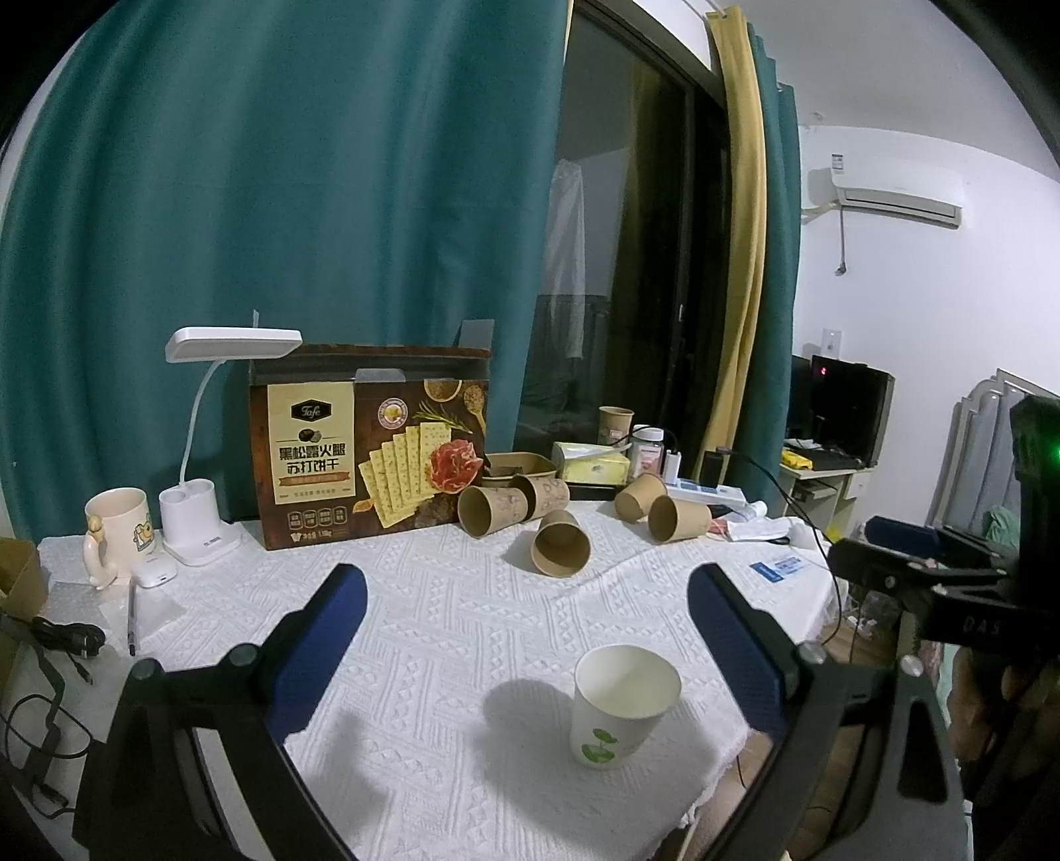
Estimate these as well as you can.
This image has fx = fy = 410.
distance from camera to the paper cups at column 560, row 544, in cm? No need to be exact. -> ~52 cm
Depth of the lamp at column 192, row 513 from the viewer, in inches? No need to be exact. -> ~15 in
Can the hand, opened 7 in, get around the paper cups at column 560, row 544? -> yes
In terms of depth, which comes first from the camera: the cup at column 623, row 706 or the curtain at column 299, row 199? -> the cup
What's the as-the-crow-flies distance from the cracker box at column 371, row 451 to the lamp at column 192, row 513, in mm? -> ~267 mm
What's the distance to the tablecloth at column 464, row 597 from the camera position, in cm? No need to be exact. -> ~44 cm
